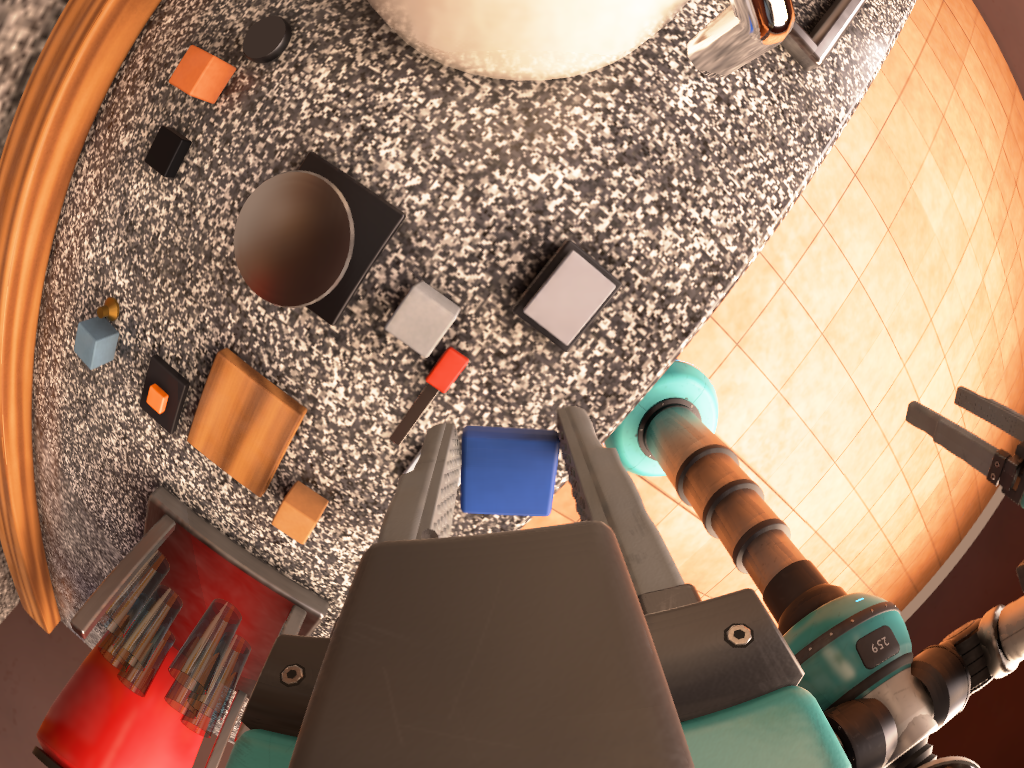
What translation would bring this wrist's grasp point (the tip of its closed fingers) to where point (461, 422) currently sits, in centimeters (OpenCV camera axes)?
(-5.4, 2.3, 29.9)

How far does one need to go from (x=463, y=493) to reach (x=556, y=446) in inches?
1.65

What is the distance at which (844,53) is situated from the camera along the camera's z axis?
0.31 m

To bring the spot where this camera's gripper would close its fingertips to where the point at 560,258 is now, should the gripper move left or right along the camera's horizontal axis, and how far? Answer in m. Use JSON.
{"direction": "right", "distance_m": 0.048}

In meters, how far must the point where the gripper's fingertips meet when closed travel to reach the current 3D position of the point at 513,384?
0.29

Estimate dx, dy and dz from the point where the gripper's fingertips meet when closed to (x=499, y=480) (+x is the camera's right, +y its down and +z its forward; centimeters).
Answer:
(-0.3, 1.8, -0.4)

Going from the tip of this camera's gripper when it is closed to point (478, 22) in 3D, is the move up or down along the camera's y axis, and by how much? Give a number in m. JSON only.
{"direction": "up", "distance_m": 0.275}

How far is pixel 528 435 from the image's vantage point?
0.16 m

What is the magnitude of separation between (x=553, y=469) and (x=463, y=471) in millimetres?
35

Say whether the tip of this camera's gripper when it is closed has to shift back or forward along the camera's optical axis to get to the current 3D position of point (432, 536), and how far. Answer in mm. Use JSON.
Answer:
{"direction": "back", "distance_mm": 116}

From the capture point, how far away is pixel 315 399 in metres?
0.45

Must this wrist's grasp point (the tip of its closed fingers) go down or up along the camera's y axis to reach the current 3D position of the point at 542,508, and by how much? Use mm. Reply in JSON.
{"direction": "down", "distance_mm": 31}

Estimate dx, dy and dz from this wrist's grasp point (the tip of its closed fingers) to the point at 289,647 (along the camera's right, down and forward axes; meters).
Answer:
(-0.035, 0.024, -0.113)

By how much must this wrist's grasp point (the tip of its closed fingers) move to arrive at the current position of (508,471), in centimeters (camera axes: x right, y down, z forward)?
(0.0, 1.4, -0.5)

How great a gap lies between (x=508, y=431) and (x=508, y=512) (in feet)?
0.12

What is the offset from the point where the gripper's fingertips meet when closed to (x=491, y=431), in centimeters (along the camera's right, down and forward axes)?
(-0.6, -0.2, -0.8)

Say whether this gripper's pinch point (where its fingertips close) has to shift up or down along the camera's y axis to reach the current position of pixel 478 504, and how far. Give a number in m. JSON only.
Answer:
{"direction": "down", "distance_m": 0.029}

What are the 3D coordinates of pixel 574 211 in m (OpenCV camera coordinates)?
(0.062, -0.171, 0.395)

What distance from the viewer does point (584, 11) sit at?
20.2 cm

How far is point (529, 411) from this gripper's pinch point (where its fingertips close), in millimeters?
298
